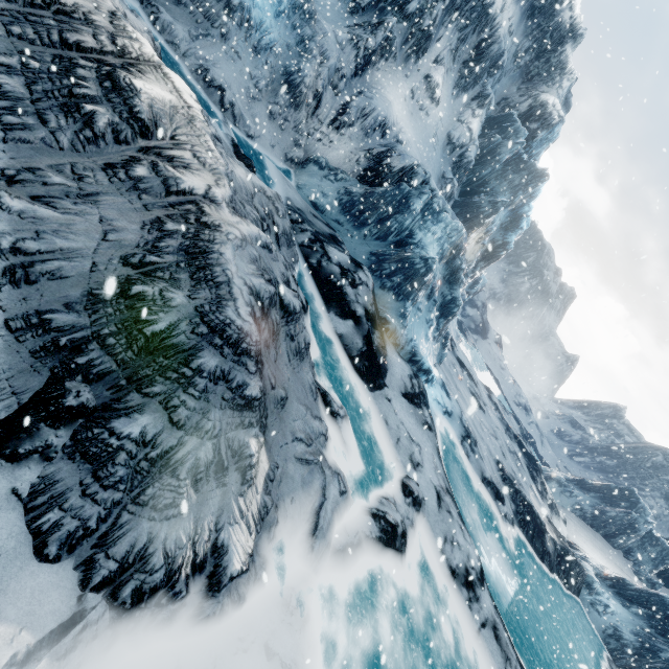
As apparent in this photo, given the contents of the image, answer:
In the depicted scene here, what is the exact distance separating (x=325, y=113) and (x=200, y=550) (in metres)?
18.2

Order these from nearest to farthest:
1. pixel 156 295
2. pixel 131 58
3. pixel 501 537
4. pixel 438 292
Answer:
pixel 156 295, pixel 131 58, pixel 501 537, pixel 438 292

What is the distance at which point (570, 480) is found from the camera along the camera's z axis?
37.6m

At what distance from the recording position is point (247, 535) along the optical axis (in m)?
4.40

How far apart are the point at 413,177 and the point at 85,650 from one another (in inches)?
746

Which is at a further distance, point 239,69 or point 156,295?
point 239,69

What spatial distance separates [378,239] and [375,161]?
14.0 ft

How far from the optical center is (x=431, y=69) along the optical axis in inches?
931

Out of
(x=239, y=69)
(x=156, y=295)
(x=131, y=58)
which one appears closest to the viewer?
(x=156, y=295)

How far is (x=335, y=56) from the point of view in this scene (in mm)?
15734

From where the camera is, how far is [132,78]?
17.0ft

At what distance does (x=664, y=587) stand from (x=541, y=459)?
1900 centimetres

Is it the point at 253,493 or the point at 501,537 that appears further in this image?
the point at 501,537

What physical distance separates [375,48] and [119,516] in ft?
72.8

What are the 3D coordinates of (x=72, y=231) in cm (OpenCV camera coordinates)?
(-311, -122, 397)

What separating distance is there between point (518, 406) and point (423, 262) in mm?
53643

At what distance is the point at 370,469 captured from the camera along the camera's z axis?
8.69m

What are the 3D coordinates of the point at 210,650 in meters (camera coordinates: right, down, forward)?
(-1.37, 3.50, 3.70)

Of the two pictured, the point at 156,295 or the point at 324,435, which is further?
the point at 324,435

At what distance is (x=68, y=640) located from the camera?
2803 millimetres

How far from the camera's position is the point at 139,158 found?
506 cm

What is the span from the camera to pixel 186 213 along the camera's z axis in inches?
199

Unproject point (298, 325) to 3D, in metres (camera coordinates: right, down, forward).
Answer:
(-0.76, -0.19, 7.02)
